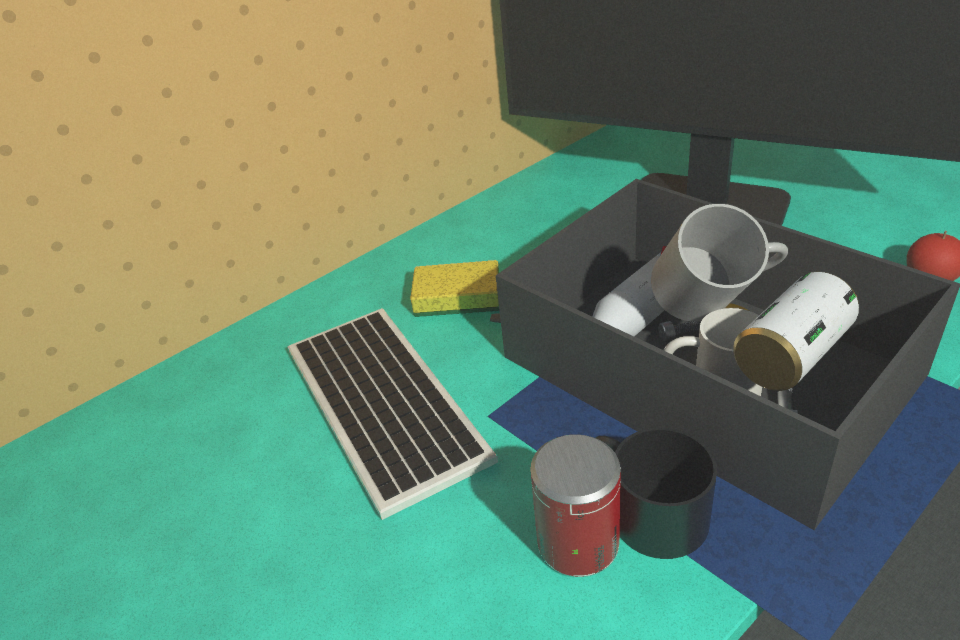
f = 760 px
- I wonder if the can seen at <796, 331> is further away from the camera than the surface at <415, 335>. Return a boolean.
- False
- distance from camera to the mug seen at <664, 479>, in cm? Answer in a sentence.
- From the lens, the mug seen at <664, 479> is about 73.9 centimeters away.
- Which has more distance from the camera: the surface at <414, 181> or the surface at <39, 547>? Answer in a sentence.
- Of the two, the surface at <39, 547> and the surface at <414, 181>, the farther is the surface at <414, 181>.
